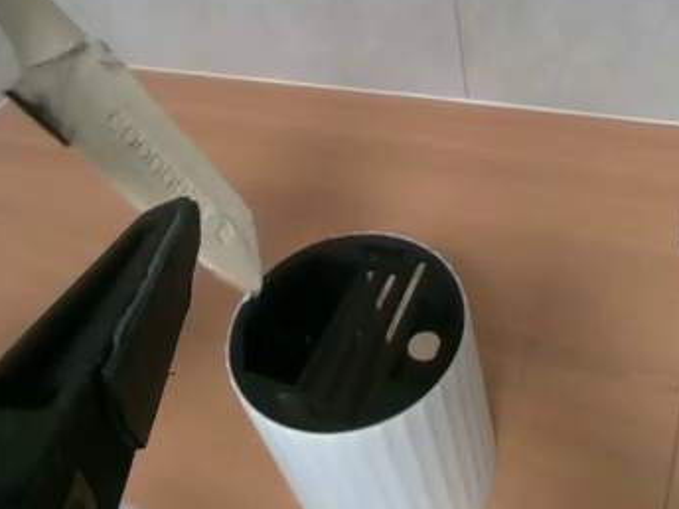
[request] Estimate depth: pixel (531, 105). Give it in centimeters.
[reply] 79.0 cm.
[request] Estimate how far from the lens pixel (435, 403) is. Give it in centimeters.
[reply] 36.1 cm.
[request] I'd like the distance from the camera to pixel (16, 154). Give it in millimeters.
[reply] 1088 mm.
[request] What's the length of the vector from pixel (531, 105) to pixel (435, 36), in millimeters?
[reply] 149 mm.
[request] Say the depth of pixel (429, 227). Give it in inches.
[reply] 28.3 in.
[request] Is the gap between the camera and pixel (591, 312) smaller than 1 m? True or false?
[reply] True.
